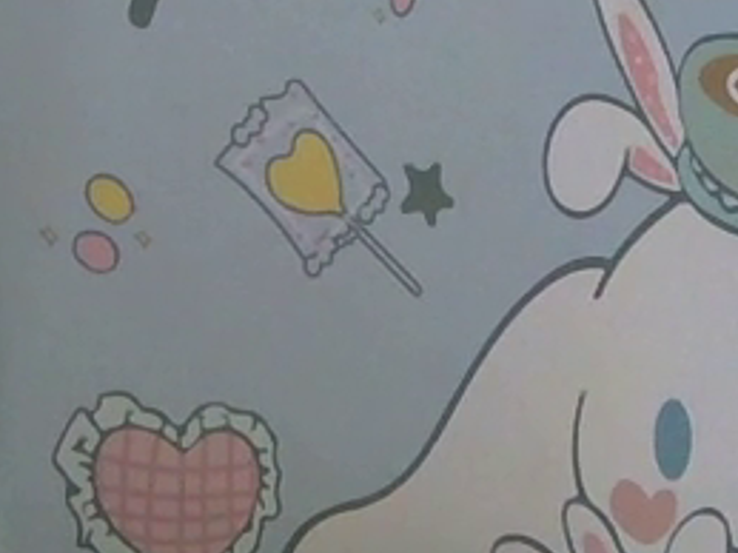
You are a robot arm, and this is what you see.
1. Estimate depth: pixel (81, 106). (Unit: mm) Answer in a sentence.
From the lens, pixel (81, 106) is about 88 mm away.
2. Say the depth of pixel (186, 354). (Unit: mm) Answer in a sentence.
The z-distance from the camera to pixel (186, 354) is 92 mm.
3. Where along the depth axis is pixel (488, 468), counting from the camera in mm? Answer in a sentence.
From the look of it, pixel (488, 468) is 109 mm from the camera.
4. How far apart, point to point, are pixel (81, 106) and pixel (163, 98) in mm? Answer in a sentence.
In the real scene, pixel (81, 106) and pixel (163, 98) are separated by 7 mm, point to point.
